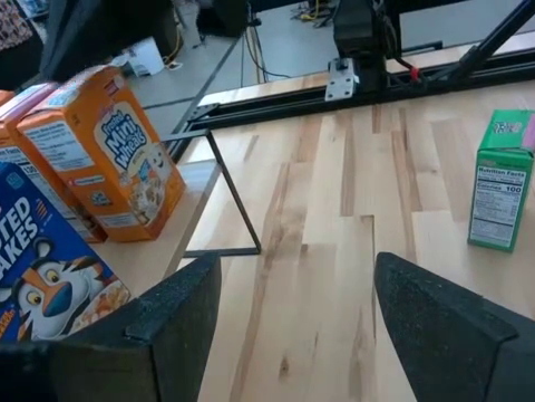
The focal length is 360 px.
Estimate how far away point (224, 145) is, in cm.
68.9
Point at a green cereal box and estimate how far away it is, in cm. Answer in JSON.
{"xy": [506, 155], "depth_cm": 29.6}
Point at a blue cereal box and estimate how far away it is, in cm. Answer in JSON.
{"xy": [11, 280], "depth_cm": 18.4}
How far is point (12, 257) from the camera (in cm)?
18.5
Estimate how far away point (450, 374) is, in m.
0.070
